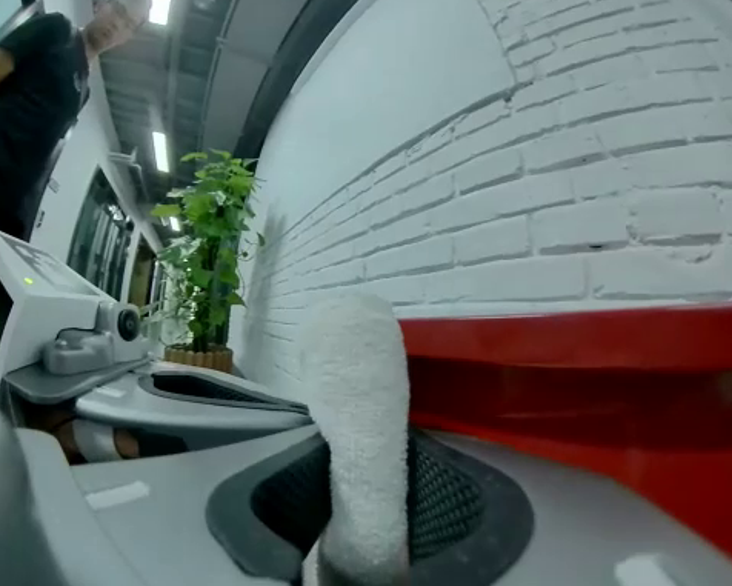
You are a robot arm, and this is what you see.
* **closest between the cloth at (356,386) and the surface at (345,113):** cloth at (356,386)
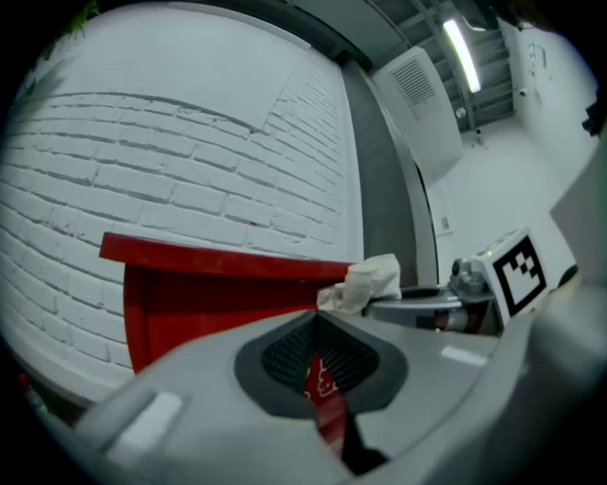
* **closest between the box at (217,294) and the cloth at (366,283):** box
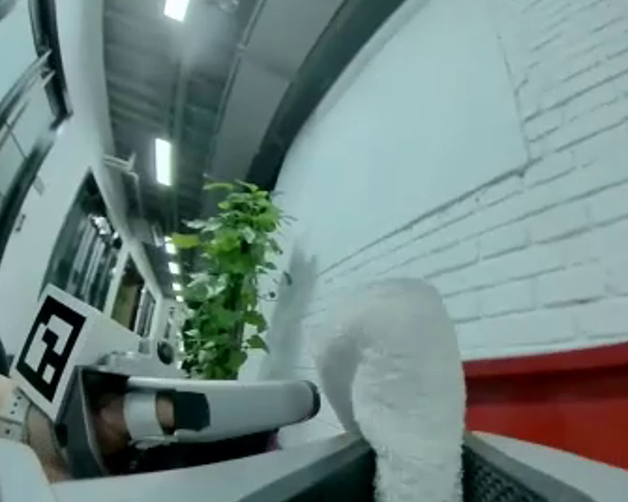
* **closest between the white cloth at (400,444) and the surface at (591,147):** white cloth at (400,444)
